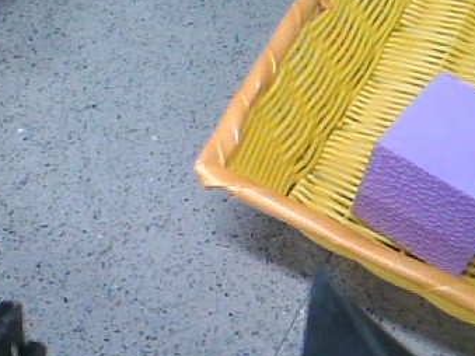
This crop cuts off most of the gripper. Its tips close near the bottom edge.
How far off is the purple block from the hand's fingertips? Roughly is fine. 9 inches
How far is it, along the gripper's heading, from the fingertips to the yellow basket seen at column 381, row 18? Roughly is fine. 13 inches
In the wrist camera image, what side-to-side and up-down translation aligns the tool tip with the yellow basket seen at column 381, row 18? Roughly is fine. 5 inches right, 0 inches up
